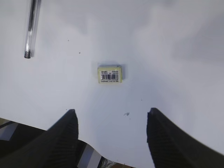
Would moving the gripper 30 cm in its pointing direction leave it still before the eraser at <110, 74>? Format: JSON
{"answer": false}
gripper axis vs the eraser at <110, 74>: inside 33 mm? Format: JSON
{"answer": true}
